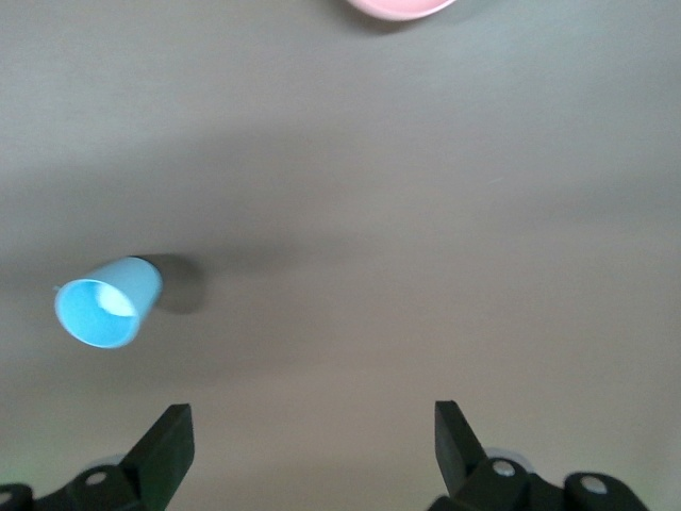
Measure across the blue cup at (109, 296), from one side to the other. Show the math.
Real size ≈ 7.7 cm
Opposite edges: (96, 269), (130, 340)
Apparent size = sqrt((130 - 96)^2 + (340 - 269)^2) = 79 px
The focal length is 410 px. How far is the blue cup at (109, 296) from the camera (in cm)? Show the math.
Depth = focal length * real size / apparent size = 410 * 7.7 / 79 = 40.0 cm
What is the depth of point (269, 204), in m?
0.436
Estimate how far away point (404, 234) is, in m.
0.446
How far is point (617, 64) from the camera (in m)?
0.377
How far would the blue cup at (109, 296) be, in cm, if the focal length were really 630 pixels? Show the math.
Depth = focal length * real size / apparent size = 630 * 7.7 / 79 = 61.4 cm
